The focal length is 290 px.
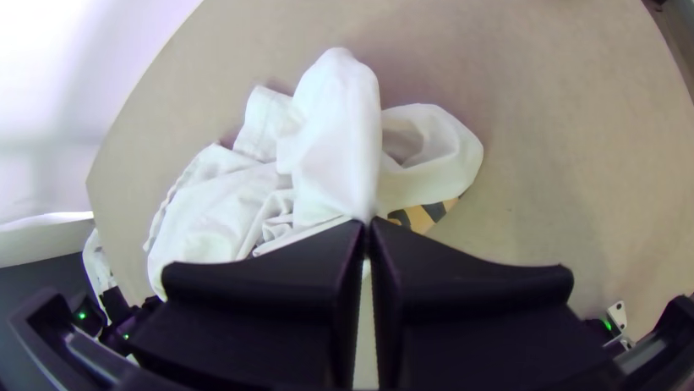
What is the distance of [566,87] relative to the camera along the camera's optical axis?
0.676ft

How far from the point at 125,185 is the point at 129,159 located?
6.6cm

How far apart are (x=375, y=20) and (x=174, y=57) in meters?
0.348

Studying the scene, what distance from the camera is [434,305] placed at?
3.9 cm

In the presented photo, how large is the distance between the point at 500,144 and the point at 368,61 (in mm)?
156

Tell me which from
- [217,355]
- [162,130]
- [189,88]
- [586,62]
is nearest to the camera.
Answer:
[217,355]

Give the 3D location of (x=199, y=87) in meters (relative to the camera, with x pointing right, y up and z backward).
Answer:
(-0.220, 0.148, -0.366)

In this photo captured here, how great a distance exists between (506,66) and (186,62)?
0.445 metres

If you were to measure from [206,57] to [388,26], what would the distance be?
0.888 ft

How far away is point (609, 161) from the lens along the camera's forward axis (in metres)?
0.201

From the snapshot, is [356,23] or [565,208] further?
[356,23]

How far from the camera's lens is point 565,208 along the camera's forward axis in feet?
0.747

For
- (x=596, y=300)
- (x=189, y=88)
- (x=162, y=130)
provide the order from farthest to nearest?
1. (x=162, y=130)
2. (x=189, y=88)
3. (x=596, y=300)

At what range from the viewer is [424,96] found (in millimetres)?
261

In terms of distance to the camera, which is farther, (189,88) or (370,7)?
(189,88)

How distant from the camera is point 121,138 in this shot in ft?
1.585

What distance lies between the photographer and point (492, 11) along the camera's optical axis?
0.714 feet

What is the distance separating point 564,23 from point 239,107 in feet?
1.287

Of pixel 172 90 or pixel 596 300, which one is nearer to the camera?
pixel 596 300

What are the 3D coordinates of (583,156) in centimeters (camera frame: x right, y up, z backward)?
(22.9, 2.8, -21.2)

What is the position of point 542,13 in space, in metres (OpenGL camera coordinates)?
(0.195, 0.174, -0.198)

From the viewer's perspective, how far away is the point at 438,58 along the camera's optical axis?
0.248m

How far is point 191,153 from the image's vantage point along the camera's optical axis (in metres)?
0.389
